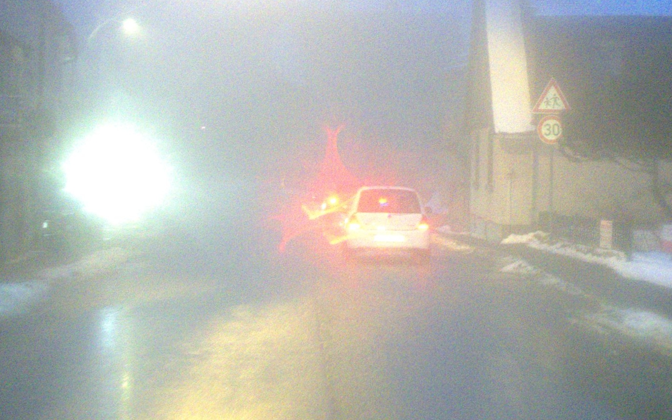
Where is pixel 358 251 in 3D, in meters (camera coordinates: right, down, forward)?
(0.41, 0.75, 28.53)

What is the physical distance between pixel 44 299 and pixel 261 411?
906 centimetres

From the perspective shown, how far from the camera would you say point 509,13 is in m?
38.1

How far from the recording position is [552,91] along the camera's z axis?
32.7m

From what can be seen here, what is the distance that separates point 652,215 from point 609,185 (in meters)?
1.21

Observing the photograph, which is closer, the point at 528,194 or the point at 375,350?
the point at 375,350

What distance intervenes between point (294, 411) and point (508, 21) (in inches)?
1127

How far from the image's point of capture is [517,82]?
121ft

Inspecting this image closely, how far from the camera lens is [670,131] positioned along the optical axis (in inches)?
1135

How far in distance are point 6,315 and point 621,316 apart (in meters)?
6.88

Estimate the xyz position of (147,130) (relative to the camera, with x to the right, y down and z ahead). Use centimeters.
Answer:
(-517, -216, 4343)

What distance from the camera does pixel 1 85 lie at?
2492 cm

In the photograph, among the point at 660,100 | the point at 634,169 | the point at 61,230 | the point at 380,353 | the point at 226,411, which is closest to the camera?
the point at 226,411

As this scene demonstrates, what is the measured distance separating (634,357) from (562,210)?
22.8m

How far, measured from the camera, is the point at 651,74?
2960 centimetres

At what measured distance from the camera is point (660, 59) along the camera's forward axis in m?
30.6

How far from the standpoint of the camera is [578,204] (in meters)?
36.1

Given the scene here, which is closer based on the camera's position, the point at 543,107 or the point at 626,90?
the point at 626,90

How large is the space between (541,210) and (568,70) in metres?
4.46

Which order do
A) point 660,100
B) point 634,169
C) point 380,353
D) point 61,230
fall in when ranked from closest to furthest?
point 380,353
point 660,100
point 61,230
point 634,169

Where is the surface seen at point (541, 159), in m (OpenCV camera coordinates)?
(4.72, -1.15, 36.23)

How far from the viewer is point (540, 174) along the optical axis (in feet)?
119
